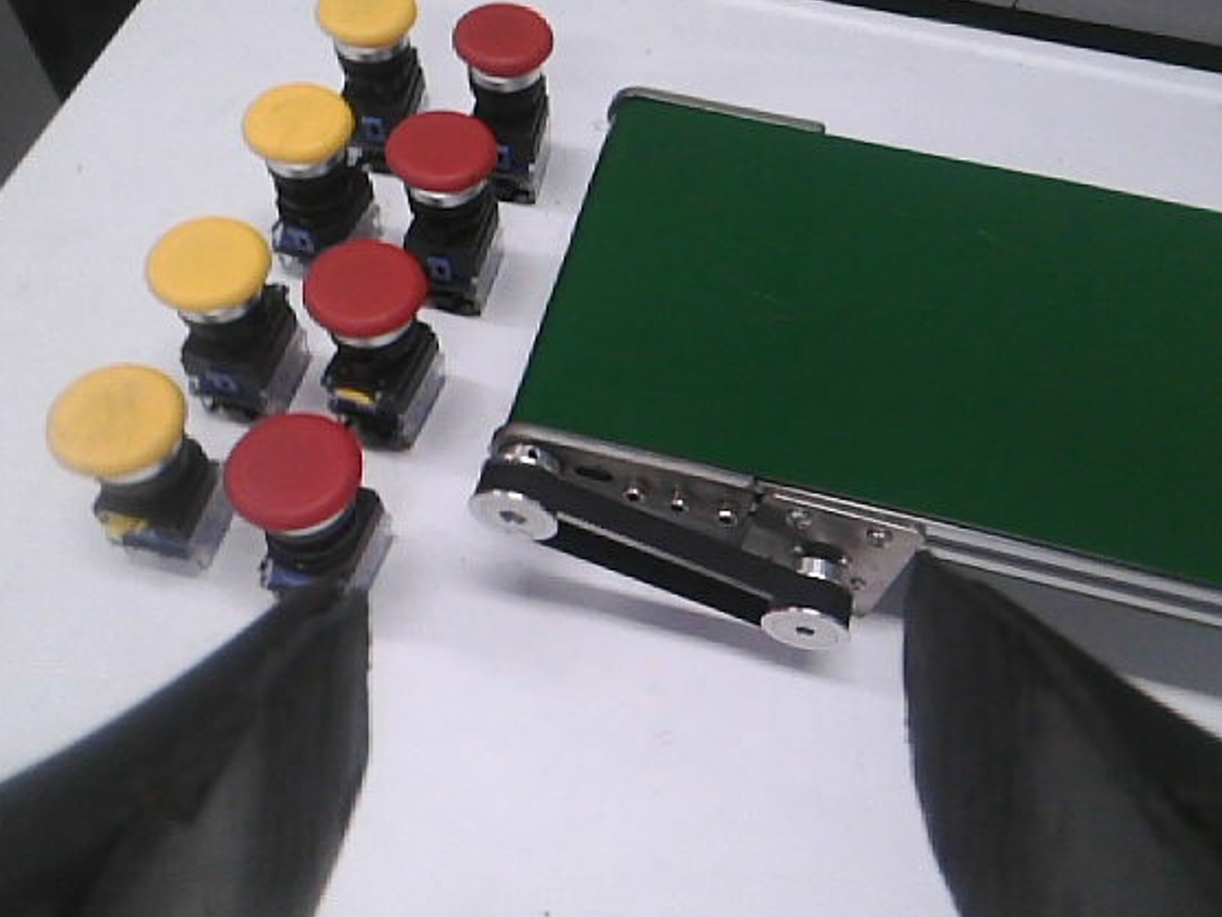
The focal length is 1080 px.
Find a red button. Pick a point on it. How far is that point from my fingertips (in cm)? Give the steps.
Where the fingertips would meet: pixel (634, 713), depth ≈ 11.6 cm
Red button: pixel (297, 466), depth ≈ 31.0 cm
Ahead = object depth − fingertip depth = 31.0 − 11.6 = 19.4 cm
Right of the fingertips ≈ -9.7 cm
Down from the fingertips ≈ -1.6 cm
Distance = √(ahead² + right² + down²) = √(19.4² + (-9.7)² + (-1.6)²) = 21.7 cm
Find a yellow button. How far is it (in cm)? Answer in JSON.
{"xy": [117, 422], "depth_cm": 31.4}
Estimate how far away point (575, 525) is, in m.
0.330
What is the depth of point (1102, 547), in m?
0.318
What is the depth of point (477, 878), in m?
0.323
